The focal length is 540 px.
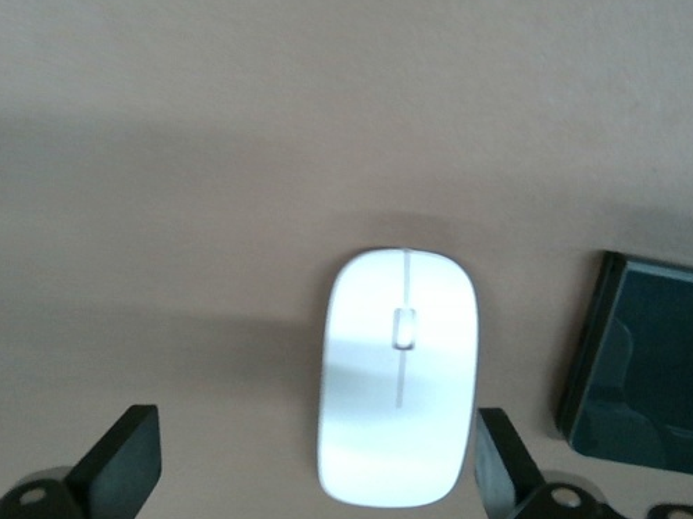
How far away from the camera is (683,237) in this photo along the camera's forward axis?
210mm

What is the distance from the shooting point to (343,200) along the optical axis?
0.205m

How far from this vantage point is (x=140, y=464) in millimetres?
143

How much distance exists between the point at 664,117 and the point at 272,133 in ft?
0.482

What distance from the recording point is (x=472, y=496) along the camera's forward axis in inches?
9.40

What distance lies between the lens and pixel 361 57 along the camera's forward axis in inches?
7.54

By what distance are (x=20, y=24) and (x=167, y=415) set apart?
0.159m

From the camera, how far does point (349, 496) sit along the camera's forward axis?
0.215m

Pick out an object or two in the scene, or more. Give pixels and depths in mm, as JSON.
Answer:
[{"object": "white mouse", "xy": [397, 379], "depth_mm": 197}, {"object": "black phone", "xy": [674, 364], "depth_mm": 212}]

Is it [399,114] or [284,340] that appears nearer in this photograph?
[399,114]

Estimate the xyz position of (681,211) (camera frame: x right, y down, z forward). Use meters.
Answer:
(0.131, -0.019, 0.207)

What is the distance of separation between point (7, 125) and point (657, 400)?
0.272 metres

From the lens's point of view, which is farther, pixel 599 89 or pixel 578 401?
pixel 578 401

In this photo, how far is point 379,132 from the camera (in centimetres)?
19.8

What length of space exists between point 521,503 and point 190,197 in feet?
0.495

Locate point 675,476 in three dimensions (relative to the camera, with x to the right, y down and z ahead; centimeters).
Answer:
(14.4, 9.5, 23.7)

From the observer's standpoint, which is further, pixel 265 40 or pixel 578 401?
pixel 578 401

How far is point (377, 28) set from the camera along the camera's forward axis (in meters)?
0.189
